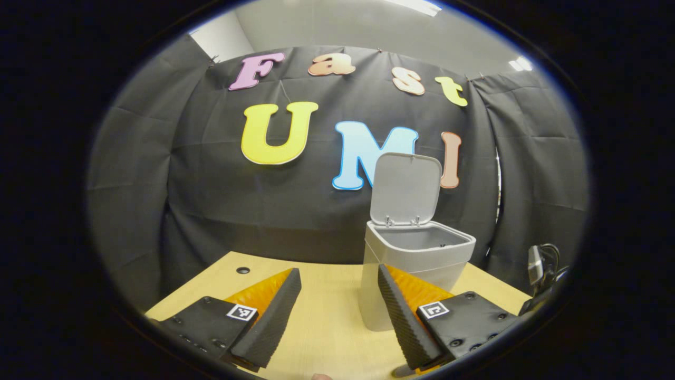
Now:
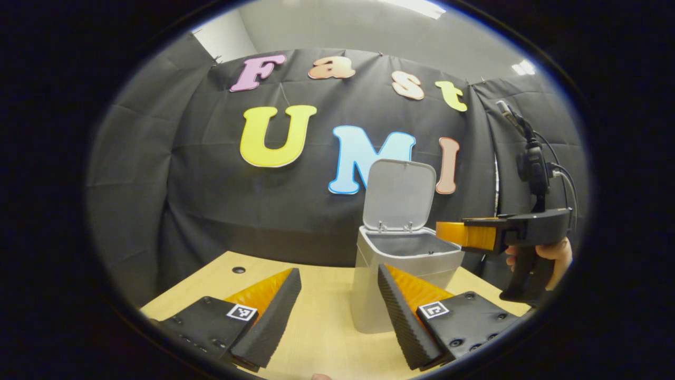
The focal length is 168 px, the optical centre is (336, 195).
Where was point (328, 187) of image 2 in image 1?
[332, 183]
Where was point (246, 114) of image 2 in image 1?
[246, 112]
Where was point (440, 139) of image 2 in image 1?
[442, 134]
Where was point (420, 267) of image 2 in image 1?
[430, 261]
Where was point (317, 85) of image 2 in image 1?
[317, 82]
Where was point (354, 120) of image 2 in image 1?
[356, 116]
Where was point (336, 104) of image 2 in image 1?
[337, 100]
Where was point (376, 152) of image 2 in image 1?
[379, 147]
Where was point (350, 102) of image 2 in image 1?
[351, 98]
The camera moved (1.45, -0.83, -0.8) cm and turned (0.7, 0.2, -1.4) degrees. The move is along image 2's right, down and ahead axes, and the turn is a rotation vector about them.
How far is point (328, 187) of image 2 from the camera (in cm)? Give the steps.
Match in image 1: (332, 183)
Lens distortion: small
With the camera's turn undone = (332, 183) rotated by (-0.7, -0.2, 1.4) degrees = (332, 185)
Shift in x = 332 − 328 = 4 px, too small to triangulate
Depth by eye ≈ 67.4 cm
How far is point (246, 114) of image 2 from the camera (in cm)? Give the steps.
Match in image 1: (246, 112)
Lens distortion: too large to triangulate
Depth by eye ≈ 62.7 cm
